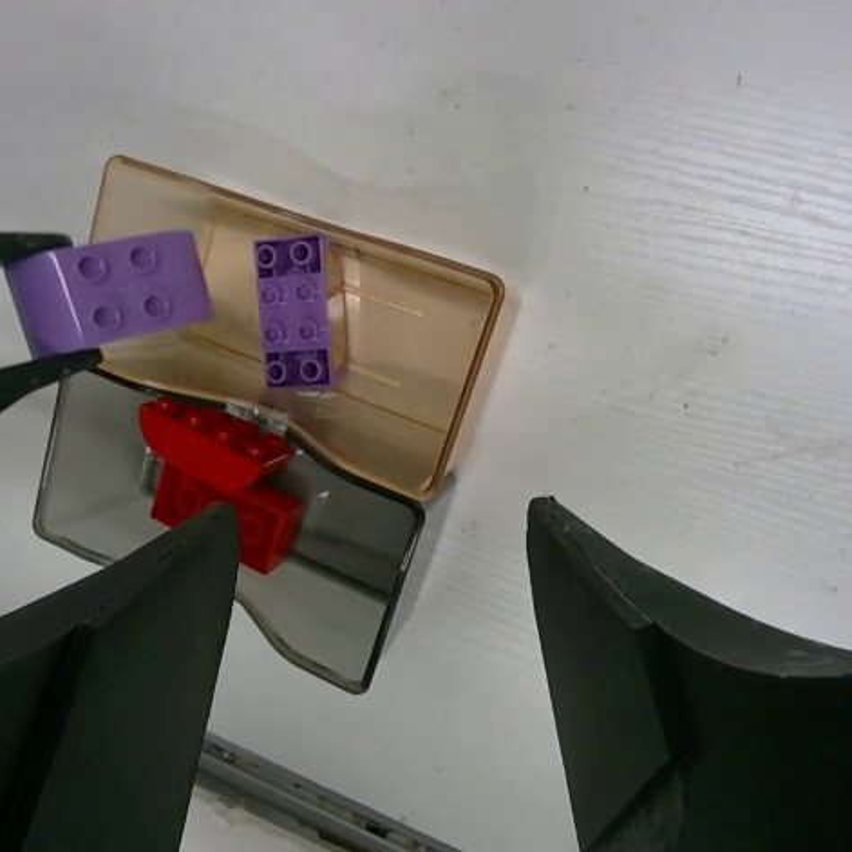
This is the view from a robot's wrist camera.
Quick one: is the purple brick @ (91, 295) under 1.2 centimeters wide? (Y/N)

N

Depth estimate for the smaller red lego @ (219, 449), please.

30.2 centimeters

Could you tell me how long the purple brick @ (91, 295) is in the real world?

5.8 centimeters

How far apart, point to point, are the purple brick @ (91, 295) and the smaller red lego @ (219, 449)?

9.7 centimeters

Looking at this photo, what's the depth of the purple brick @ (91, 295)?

22.2 centimeters

